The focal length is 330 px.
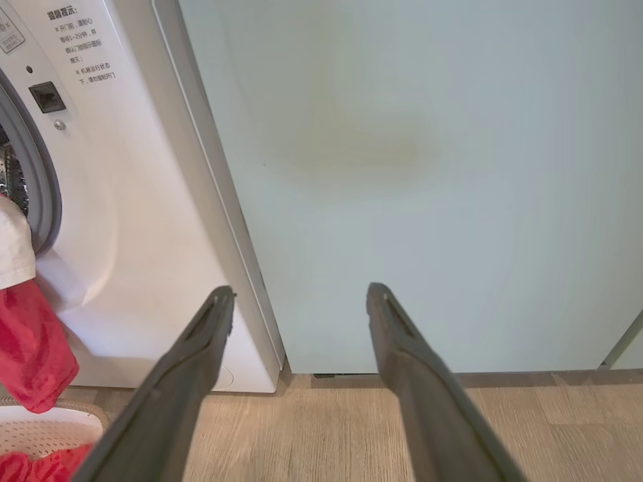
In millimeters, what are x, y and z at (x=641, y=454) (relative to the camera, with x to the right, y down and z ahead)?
(423, 281, 432)

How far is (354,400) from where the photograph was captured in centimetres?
52.2

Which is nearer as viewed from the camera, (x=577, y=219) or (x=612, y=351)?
(x=577, y=219)

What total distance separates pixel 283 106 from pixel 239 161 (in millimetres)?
58

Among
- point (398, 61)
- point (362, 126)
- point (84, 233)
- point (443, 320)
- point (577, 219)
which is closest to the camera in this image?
point (398, 61)

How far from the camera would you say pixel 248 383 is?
495 millimetres

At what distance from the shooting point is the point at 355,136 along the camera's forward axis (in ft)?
0.814

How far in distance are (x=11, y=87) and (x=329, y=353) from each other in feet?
1.411

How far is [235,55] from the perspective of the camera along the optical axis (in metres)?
0.213

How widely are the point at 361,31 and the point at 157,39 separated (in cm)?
13.7

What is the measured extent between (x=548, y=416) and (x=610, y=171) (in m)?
0.392

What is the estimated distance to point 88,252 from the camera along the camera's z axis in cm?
35.0

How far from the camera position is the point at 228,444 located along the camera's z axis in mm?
481

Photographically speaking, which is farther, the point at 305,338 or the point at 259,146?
the point at 305,338

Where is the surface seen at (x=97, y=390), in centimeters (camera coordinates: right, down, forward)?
(-40.9, 27.5, 55.8)

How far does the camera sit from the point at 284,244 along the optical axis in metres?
0.316

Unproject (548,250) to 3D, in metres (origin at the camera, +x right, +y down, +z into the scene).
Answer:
(0.211, 0.009, 0.317)

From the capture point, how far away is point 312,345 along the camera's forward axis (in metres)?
0.426

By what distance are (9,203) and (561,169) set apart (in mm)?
527

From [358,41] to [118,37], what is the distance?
156mm

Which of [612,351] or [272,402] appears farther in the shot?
[272,402]

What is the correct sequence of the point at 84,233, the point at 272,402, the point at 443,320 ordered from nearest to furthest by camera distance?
1. the point at 84,233
2. the point at 443,320
3. the point at 272,402

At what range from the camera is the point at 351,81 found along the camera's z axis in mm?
224
